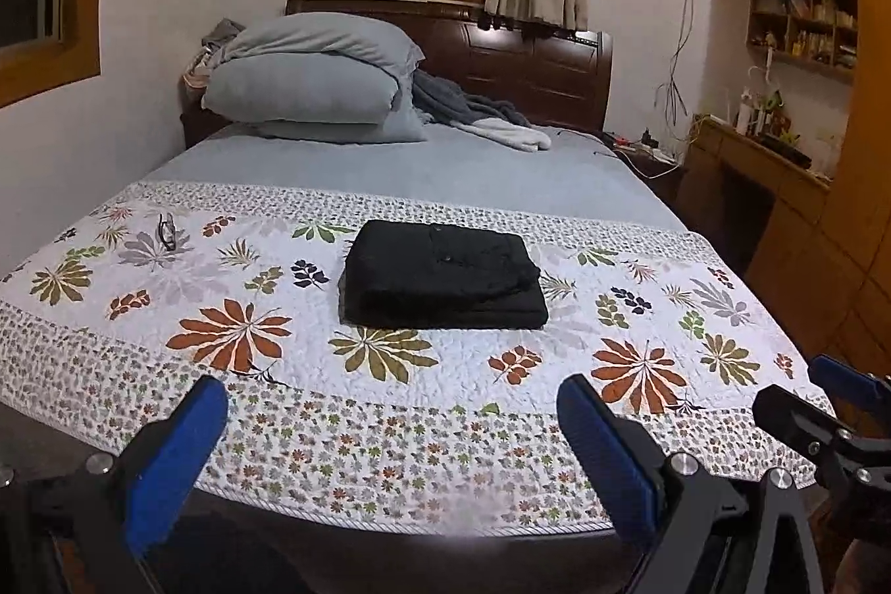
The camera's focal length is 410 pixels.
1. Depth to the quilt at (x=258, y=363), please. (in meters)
Looks like 0.504m.
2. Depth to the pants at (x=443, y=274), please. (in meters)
Looks like 0.621m.
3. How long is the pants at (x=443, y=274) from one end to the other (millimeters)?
My estimate is 324mm.
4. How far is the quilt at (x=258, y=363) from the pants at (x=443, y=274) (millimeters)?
303mm
